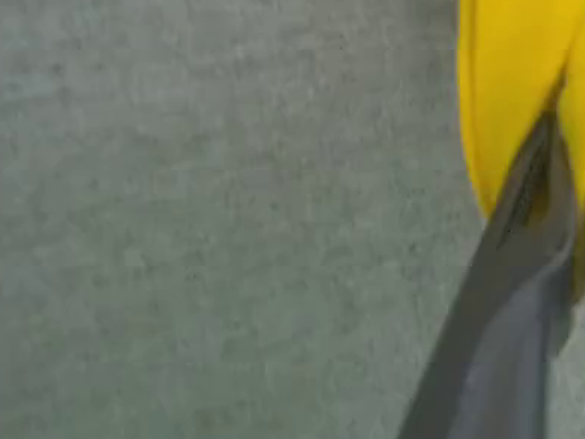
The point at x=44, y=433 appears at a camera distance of 0.125 m.
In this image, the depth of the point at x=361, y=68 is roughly 0.124 m.
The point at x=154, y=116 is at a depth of 0.124 m.
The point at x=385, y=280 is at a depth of 0.125 m.
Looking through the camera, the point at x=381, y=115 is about 0.124 m away.
